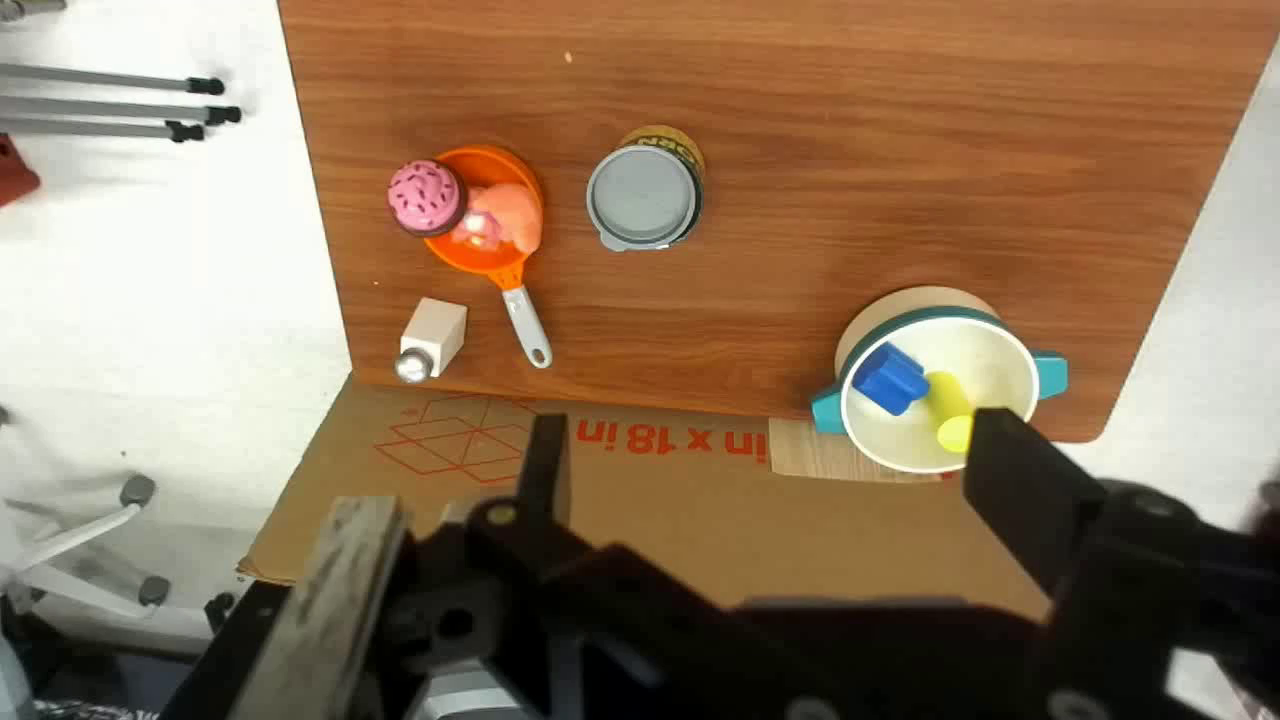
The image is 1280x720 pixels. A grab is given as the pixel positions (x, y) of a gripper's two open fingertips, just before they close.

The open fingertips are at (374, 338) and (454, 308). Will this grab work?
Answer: No

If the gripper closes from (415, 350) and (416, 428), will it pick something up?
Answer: No

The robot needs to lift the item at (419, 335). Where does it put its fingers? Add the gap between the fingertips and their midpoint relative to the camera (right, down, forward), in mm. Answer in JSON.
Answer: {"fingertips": [[392, 325], [459, 370]], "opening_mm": 57, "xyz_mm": [-153, -9, 529]}

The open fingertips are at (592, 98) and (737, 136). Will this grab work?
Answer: No

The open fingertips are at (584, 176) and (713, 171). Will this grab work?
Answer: Yes

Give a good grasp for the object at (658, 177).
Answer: [[583, 160], [716, 205]]

